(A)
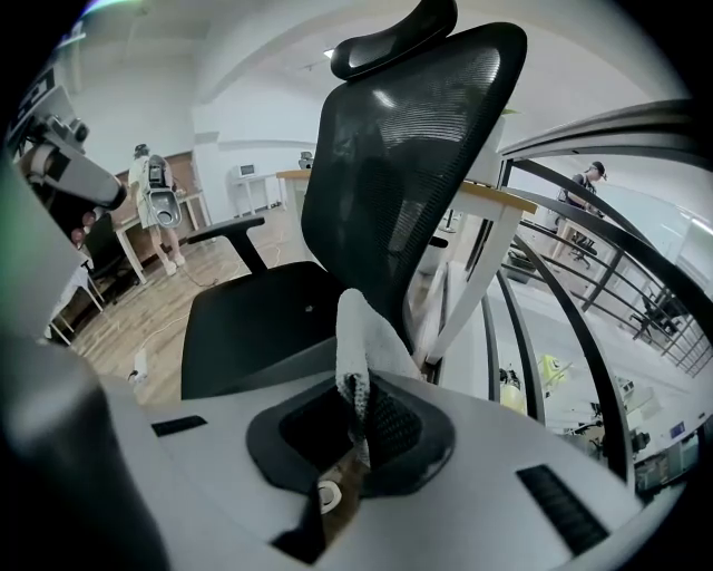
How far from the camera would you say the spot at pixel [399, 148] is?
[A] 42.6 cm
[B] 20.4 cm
[B]
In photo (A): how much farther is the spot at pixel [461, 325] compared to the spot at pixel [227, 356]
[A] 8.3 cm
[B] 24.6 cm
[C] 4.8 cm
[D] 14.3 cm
[B]
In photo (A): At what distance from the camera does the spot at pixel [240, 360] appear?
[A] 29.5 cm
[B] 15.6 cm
[A]
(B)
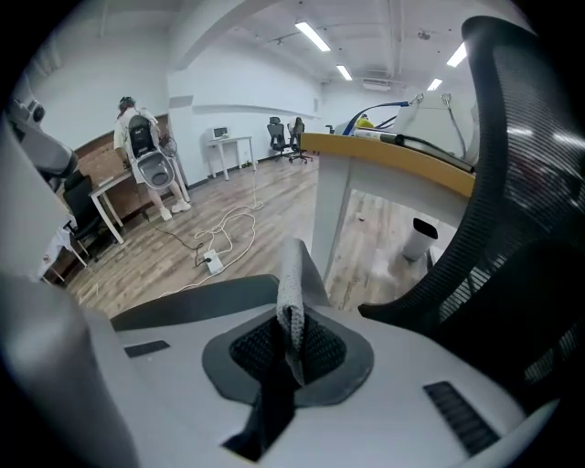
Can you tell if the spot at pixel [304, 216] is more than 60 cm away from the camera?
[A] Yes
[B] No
[A]
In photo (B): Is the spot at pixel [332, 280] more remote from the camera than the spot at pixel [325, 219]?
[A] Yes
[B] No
[A]
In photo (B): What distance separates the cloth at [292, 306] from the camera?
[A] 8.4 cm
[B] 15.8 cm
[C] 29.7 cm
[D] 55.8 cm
[A]
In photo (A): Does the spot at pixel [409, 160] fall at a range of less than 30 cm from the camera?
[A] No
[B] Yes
[B]
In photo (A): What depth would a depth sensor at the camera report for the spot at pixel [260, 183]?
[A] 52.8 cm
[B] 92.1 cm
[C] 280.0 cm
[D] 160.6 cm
[C]
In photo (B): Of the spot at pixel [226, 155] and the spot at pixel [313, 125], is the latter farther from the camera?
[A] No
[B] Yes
[B]
